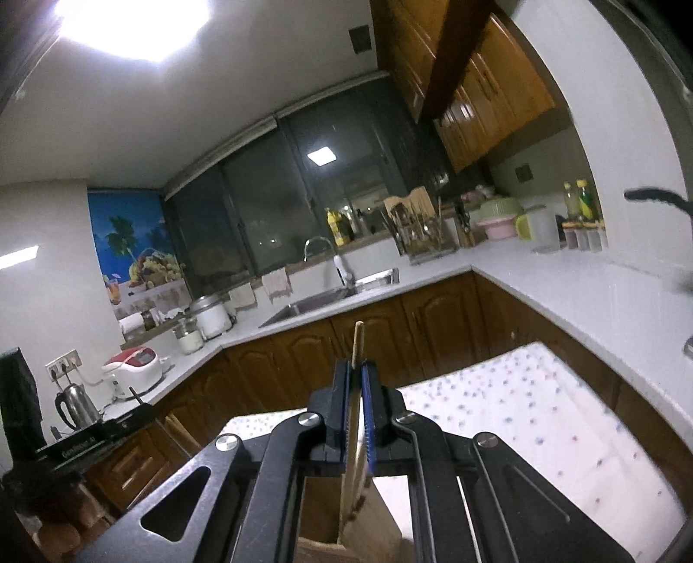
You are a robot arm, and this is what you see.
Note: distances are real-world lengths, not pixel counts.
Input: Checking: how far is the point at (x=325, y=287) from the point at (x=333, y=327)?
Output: I'd say 0.57m.
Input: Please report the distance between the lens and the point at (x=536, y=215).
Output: 0.79m from the camera.
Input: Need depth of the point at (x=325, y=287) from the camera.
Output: Close to 1.81m.
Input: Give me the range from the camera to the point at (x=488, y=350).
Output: Looks like 1.19m.
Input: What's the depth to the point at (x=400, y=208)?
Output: Maybe 1.44m.
